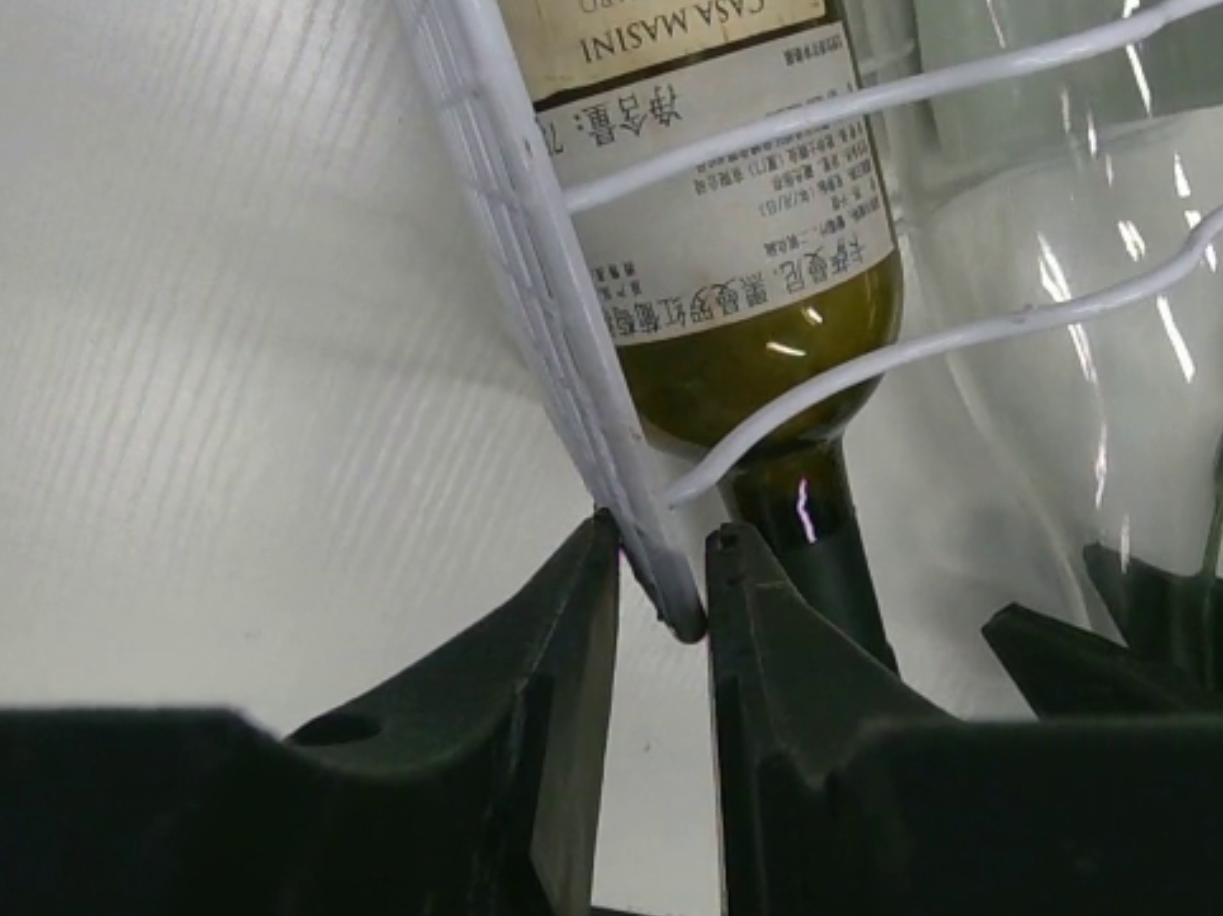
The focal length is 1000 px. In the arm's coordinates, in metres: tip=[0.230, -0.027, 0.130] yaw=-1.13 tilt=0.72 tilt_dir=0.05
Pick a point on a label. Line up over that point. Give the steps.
Label: pixel (775, 224)
Where the gripper would land: (669, 540)
Gap right in the image: about 0.029 m
Gap up in the image: about 0.045 m
Image right, in the arm's axes = (cos(yaw), sin(yaw)) = (cos(-1.13), sin(-1.13)) = (0.427, -0.904)
Image up, in the arm's axes = (-sin(yaw), cos(yaw)) = (0.904, 0.427)
Move = gap right * image right + gap up * image up = 0.029 * (0.427, -0.904) + 0.045 * (0.904, 0.427) = (0.053, -0.007) m
New position = tip + move = (0.230, -0.027) + (0.053, -0.007) = (0.283, -0.034) m
Distance to move = sqrt(0.053^2 + (-0.007)^2) = 0.053 m
Lined up before the move (within 0.02 m)? 0.053 >= 0.02, so no
